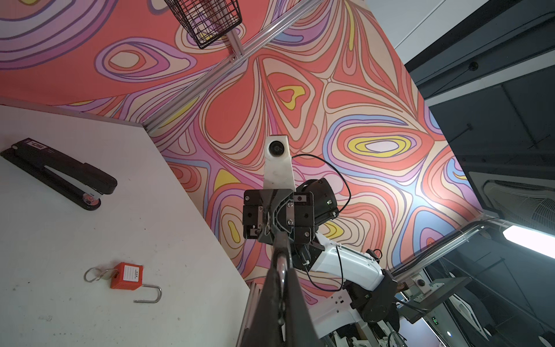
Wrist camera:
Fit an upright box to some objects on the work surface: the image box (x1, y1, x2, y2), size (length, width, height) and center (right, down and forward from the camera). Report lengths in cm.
- red padlock: [110, 262, 143, 290], [4.8, 3.8, 2.3], [-29.4, 19.0, 38.2] cm

